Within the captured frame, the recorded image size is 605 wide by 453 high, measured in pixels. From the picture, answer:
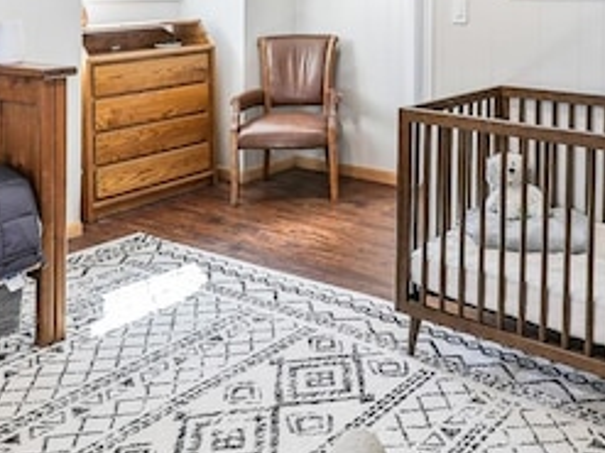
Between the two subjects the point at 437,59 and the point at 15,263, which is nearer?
the point at 15,263

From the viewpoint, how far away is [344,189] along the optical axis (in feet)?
18.1

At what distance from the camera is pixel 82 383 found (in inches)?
119

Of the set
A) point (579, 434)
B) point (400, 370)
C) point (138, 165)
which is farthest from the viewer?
point (138, 165)

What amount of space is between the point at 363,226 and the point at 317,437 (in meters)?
2.23

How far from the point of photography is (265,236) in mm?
4581

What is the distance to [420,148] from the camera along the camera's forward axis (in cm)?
295

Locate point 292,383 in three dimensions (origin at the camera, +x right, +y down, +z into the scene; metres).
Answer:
(-0.02, 0.49, 2.92)

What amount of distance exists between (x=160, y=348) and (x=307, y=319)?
0.55 m

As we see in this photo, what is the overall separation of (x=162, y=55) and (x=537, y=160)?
2809 mm

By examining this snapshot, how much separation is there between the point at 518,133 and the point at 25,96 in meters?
1.68

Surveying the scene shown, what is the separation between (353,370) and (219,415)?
1.58 feet

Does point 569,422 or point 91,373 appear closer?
point 569,422

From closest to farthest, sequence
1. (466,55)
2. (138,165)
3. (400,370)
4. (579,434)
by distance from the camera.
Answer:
(579,434) → (400,370) → (466,55) → (138,165)

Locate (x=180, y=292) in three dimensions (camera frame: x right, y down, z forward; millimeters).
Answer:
(-484, 263, 3798)

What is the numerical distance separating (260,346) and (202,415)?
506 mm

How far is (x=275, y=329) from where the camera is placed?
132 inches

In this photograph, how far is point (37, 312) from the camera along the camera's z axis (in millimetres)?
3312

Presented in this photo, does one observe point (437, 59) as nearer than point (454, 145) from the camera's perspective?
No

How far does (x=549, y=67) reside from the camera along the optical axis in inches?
135

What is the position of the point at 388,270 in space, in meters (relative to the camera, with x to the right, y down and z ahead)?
(0.39, 0.19, 3.97)

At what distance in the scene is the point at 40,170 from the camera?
125 inches

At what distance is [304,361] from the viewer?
3.07m
